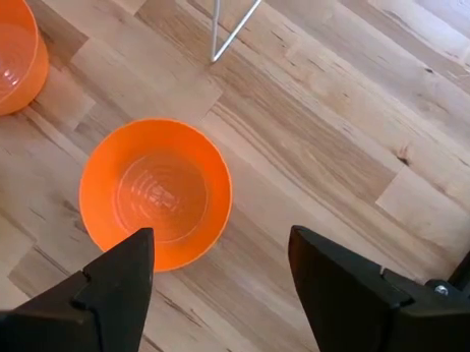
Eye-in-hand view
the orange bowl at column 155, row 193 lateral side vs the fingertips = left
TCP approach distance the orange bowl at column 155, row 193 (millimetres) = 182
